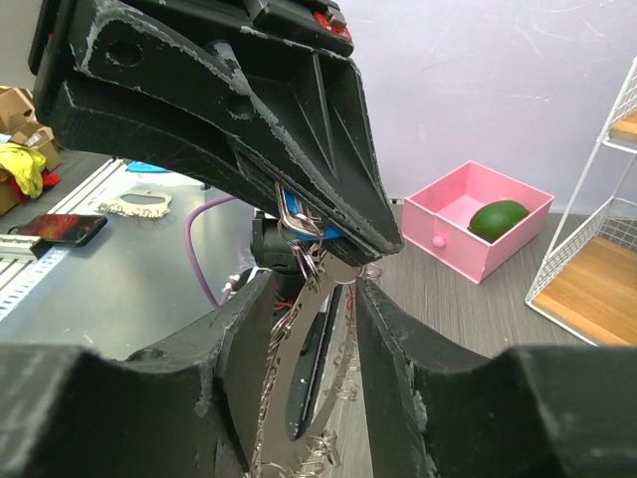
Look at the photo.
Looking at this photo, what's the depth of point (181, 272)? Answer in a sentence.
In camera coordinates, point (181, 272) has a depth of 0.608m.
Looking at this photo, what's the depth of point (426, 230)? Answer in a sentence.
In camera coordinates, point (426, 230) has a depth of 0.587m.
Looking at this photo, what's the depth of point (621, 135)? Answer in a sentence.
In camera coordinates, point (621, 135) has a depth of 0.356m.
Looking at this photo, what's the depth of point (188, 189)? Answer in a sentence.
In camera coordinates, point (188, 189) has a depth of 0.788m.
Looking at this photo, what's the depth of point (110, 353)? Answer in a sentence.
In camera coordinates, point (110, 353) has a depth of 0.503m.
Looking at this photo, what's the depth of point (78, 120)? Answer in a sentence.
In camera coordinates, point (78, 120) has a depth of 0.111m.
